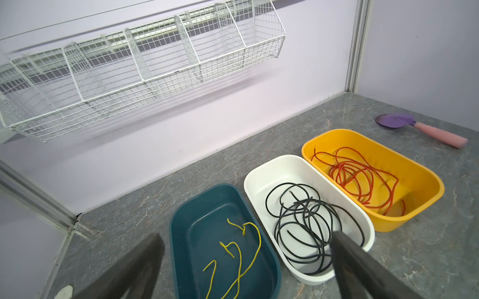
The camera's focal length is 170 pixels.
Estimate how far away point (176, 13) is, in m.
0.429
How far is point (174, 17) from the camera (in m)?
0.420
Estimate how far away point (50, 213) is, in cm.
49.8
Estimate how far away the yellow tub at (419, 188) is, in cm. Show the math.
Actual span ≈ 24.8 cm
Edges: (334, 129), (417, 214)
Span in the image = sqrt((417 - 334)^2 + (214 - 129)^2) = 119 px
Depth = focal length * actual span / span in the image = 170 * 24.8 / 119 = 35.4 cm
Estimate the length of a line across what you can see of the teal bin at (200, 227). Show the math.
Actual span ≈ 19.1 cm
Edges: (170, 243), (268, 240)
Span in the image = sqrt((268 - 170)^2 + (243 - 240)^2) = 98 px
